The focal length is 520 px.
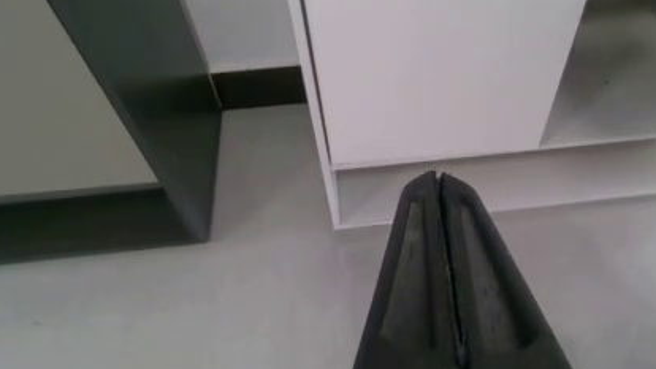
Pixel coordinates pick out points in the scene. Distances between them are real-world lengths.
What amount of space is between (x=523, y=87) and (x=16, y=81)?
0.471m

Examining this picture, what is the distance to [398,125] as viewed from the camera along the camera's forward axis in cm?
55.1

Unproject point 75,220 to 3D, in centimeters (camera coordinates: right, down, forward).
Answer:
(-32.9, 5.0, 72.6)

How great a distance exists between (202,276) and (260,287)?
80 mm

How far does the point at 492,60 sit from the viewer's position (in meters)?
0.486

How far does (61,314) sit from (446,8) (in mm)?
586

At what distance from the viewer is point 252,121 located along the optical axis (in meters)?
0.844

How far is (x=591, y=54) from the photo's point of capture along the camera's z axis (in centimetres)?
66.3

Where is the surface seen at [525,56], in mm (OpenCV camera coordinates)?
(191, -124, 484)

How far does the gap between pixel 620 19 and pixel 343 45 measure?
0.468 meters

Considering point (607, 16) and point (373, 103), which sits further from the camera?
point (607, 16)

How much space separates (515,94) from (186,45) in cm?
44.6

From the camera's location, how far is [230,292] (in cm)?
67.3

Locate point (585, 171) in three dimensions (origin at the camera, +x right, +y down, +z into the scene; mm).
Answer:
(364, -19, 691)

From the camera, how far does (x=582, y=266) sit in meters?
0.636

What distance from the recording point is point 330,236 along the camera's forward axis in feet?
2.313

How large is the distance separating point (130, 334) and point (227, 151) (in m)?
0.296

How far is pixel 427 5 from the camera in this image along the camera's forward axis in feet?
1.451

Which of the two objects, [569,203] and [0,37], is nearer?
[0,37]

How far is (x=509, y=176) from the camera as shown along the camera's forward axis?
27.74 inches
